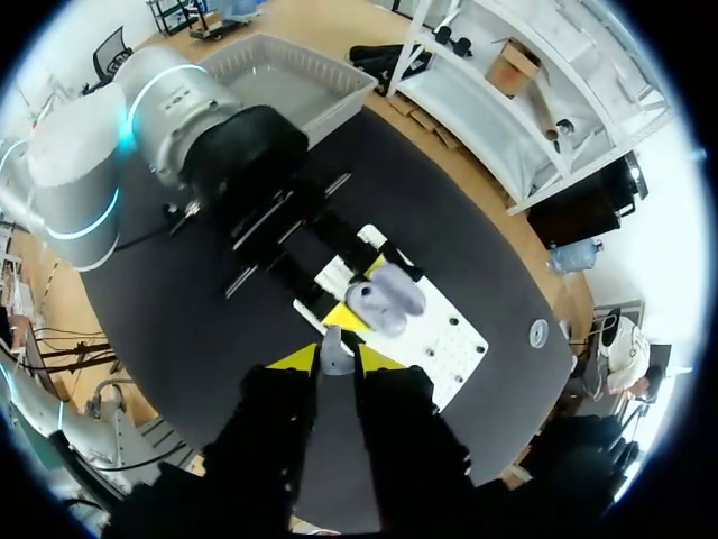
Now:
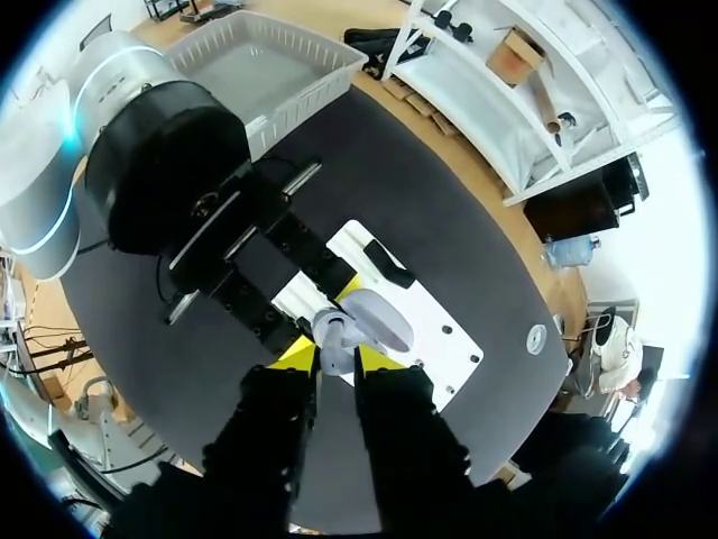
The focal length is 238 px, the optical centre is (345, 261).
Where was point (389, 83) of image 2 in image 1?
[394, 99]
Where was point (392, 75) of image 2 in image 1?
[396, 91]
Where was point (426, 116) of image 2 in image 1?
[430, 130]
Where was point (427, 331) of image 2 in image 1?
[436, 322]
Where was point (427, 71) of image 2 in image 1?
[430, 86]
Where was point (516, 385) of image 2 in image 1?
[522, 378]
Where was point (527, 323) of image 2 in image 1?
[530, 318]
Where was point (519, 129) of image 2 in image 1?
[520, 139]
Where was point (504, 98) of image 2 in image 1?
[503, 109]
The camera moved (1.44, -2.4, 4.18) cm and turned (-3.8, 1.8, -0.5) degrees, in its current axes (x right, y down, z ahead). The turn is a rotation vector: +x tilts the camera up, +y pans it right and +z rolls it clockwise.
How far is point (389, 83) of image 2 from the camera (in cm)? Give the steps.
Match in image 1: (394, 99)
Lens distortion: too large to triangulate
Depth: about 119.6 cm
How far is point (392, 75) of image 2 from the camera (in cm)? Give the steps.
Match in image 1: (396, 91)
Lens distortion: too large to triangulate
Depth: about 119.4 cm
